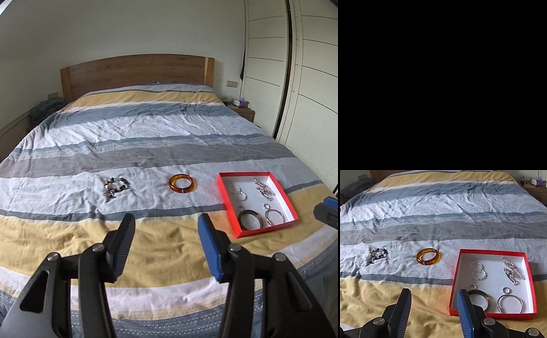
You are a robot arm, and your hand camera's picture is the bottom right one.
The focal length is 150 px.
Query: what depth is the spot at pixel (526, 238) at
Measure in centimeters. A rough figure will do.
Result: approximately 52 centimeters
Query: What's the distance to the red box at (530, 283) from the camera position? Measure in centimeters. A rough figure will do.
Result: approximately 35 centimeters
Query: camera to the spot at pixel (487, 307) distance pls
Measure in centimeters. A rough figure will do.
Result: approximately 34 centimeters
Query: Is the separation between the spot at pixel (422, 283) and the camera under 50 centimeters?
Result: yes
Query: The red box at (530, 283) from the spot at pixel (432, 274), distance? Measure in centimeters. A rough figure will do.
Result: approximately 28 centimeters
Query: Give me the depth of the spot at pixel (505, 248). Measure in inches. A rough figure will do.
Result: approximately 19 inches
